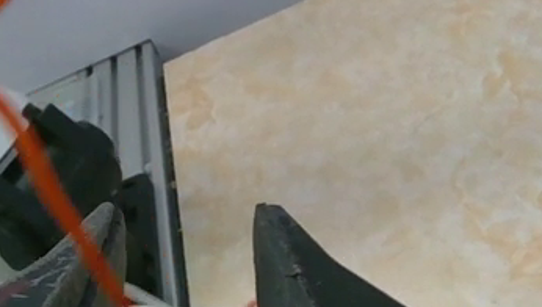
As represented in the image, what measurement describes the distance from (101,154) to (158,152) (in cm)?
17.5

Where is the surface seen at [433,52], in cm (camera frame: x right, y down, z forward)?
(12.7, -8.1, 54.7)

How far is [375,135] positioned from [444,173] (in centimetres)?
6.6

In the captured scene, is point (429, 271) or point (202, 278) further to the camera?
point (202, 278)

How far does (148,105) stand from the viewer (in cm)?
63.8

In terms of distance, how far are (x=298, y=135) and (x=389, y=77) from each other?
0.282ft

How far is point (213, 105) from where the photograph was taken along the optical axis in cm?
60.5

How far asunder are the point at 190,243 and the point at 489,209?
0.685ft

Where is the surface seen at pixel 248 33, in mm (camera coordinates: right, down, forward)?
(-24, -118, 665)

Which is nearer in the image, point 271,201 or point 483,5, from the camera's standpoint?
point 271,201

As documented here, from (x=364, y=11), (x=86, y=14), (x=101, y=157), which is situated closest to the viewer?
(x=101, y=157)

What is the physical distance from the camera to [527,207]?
421mm

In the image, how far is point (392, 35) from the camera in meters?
0.58

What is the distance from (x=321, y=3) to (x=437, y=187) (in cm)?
26.3

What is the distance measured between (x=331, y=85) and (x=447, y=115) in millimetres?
106

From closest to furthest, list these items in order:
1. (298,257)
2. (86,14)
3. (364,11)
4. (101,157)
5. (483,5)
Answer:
1. (298,257)
2. (101,157)
3. (483,5)
4. (364,11)
5. (86,14)

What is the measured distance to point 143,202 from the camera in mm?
537

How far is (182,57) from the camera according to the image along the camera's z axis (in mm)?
679

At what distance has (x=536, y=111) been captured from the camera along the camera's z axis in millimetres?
468

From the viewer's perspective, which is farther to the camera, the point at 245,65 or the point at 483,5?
the point at 245,65

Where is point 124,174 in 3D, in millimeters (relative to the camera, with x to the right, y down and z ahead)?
(-128, 18, 582)

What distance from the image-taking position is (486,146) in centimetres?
46.4

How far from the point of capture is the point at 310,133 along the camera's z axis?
53.4 centimetres
